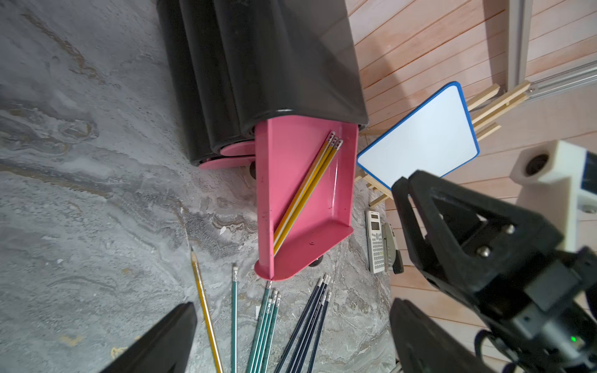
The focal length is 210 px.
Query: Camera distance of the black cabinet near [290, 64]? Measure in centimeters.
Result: Around 17 cm.
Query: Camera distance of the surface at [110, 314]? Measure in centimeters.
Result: Looks like 21 cm.
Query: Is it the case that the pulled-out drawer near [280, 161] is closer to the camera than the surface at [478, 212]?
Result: Nope.
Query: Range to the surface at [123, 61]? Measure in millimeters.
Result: That's 245 mm.
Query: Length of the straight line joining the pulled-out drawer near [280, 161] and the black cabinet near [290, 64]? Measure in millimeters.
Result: ~92 mm
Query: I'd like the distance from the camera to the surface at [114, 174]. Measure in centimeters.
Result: Roughly 22 cm from the viewpoint.
